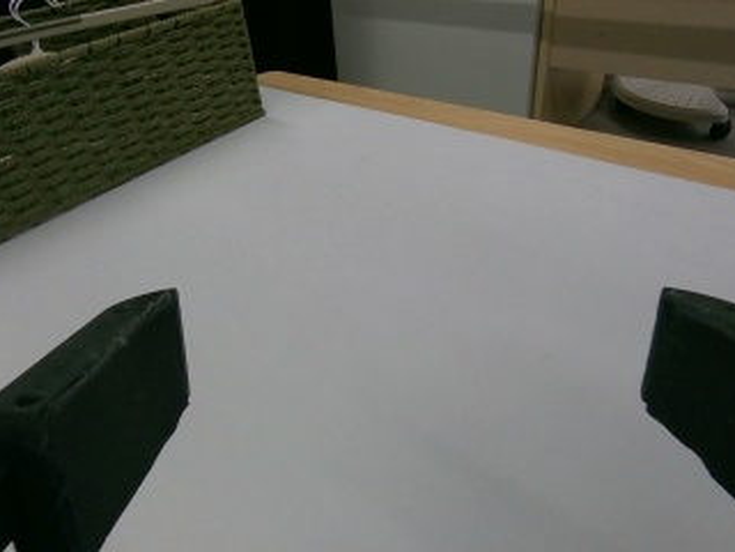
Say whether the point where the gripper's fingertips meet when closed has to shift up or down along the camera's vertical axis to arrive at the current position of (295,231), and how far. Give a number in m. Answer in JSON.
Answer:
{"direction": "up", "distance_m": 0.040}

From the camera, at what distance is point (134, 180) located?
0.475 meters

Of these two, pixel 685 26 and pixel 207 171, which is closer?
pixel 207 171

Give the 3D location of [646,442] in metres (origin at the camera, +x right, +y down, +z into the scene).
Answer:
(0.124, 0.074, 0.219)

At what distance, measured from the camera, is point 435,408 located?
24.6cm

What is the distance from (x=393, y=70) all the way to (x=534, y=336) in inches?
61.22

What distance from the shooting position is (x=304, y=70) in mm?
1547

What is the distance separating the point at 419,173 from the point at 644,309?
214 mm

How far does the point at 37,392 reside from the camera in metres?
0.061

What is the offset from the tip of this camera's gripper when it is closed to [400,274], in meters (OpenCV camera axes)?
(0.013, -0.007, 0.214)

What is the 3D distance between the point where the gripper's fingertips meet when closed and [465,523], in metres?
0.133

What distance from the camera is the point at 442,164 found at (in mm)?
436

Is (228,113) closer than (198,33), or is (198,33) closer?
(198,33)

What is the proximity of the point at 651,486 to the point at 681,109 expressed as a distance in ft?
5.734

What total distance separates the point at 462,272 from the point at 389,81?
1.515 m

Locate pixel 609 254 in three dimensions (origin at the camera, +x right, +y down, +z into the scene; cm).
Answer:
(15.6, -1.4, 32.0)

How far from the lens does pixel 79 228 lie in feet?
1.362

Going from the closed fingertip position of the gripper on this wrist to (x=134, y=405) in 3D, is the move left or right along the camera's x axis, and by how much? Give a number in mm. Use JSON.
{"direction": "left", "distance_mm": 44}

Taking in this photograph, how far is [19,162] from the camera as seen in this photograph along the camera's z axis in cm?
39.8

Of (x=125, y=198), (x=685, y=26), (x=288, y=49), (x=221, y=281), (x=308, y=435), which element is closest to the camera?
(x=308, y=435)

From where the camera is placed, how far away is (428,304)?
30.3cm

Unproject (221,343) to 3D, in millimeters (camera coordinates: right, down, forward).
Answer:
(-86, 40, 295)

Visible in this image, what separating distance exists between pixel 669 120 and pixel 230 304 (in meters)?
1.889

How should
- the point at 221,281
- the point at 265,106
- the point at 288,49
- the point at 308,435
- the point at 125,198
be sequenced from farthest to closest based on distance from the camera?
1. the point at 288,49
2. the point at 265,106
3. the point at 125,198
4. the point at 221,281
5. the point at 308,435

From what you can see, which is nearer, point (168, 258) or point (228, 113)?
point (168, 258)

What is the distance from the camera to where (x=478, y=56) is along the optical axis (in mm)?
1484

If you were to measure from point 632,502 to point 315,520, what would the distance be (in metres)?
0.130
